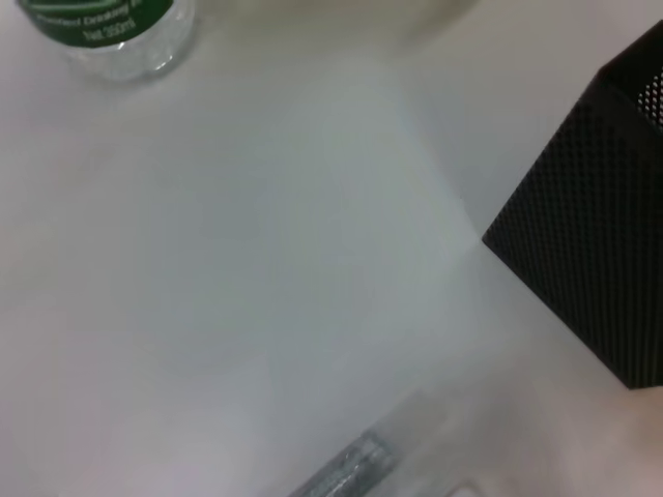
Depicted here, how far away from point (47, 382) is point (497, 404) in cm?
15.0

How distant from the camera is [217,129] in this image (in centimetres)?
23.5

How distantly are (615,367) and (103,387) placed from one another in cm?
16.8

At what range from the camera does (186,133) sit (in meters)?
0.235

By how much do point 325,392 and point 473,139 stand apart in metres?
0.106

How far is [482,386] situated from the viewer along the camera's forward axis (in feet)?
0.685

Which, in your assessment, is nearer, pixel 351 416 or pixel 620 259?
pixel 620 259

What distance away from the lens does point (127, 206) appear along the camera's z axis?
0.228 meters

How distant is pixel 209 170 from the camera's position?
23.1 cm

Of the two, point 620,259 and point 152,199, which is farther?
point 152,199

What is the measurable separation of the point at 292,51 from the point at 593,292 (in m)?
0.141

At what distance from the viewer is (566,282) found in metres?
0.191

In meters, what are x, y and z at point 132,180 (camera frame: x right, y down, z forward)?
(-0.075, -0.025, 0.230)

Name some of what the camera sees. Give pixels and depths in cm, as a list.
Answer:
- pen holder (591, 249): 16.8 cm

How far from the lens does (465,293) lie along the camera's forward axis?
217mm

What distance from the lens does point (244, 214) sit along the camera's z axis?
226 millimetres

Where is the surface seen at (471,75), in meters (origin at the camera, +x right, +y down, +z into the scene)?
(0.050, -0.066, 0.239)
